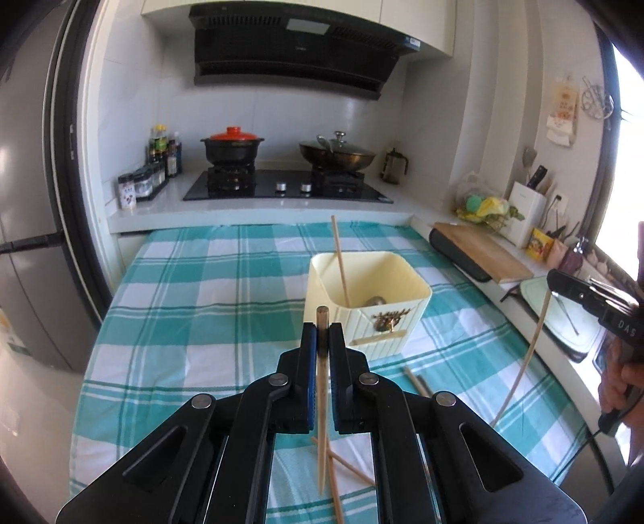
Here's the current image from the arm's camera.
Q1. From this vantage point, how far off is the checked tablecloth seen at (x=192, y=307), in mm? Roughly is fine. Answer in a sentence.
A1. The depth is 408mm.

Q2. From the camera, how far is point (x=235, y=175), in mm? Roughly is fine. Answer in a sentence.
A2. I'd estimate 839mm.

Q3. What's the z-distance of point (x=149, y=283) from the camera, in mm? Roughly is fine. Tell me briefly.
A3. Maybe 436mm.

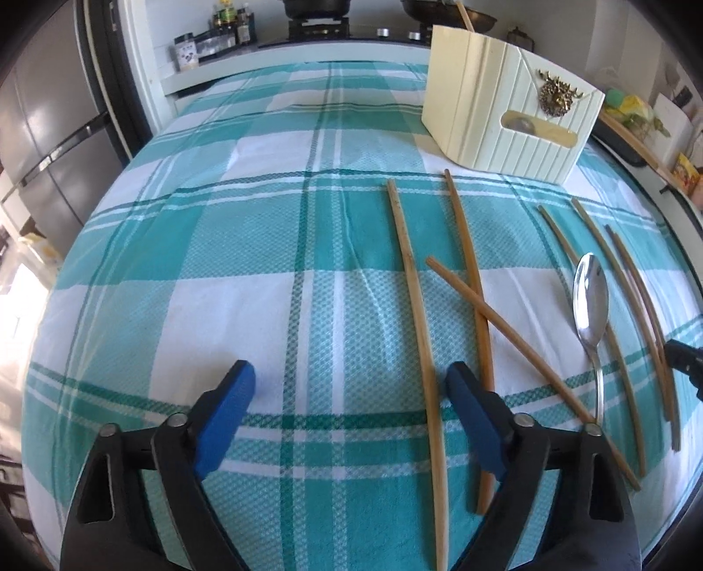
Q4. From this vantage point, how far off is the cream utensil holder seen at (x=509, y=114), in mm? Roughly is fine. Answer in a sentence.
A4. The depth is 156mm.

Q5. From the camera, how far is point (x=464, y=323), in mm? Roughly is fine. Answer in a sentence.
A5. I'd estimate 129mm.

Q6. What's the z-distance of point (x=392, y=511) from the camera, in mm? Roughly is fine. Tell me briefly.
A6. Maybe 82mm.

